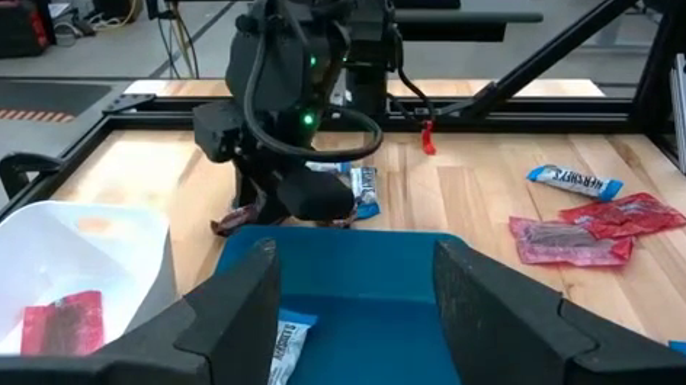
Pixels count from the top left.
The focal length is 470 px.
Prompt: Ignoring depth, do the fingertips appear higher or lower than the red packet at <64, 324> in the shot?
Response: Higher

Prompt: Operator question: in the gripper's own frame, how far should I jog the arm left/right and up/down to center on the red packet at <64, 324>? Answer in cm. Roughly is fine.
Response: Left: 21 cm, down: 19 cm

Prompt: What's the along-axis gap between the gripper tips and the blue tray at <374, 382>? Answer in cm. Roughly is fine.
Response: 17 cm

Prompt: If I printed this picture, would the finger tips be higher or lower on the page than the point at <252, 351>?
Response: Higher

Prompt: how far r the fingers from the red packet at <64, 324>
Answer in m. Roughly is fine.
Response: 0.35 m

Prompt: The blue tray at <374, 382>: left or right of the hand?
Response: Right

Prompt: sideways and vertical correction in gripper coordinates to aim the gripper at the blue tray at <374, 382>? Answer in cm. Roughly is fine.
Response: Right: 3 cm, down: 20 cm

